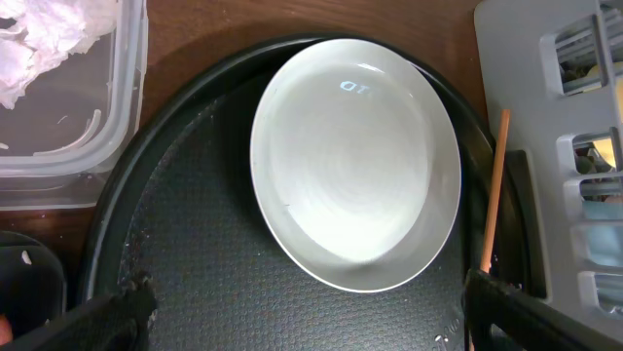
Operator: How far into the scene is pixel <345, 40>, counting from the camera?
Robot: 0.234 m
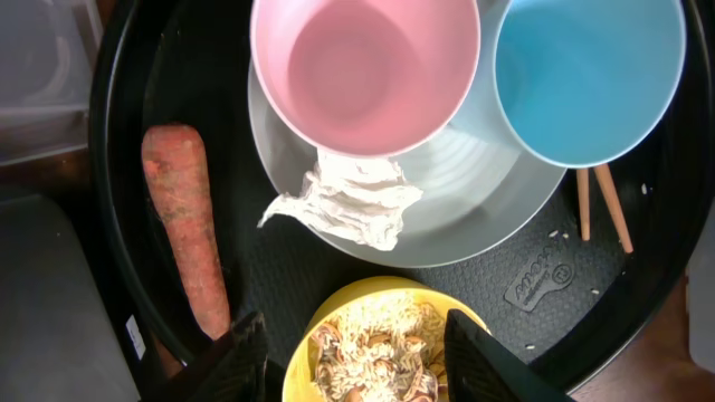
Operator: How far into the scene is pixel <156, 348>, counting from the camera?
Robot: 0.220 m
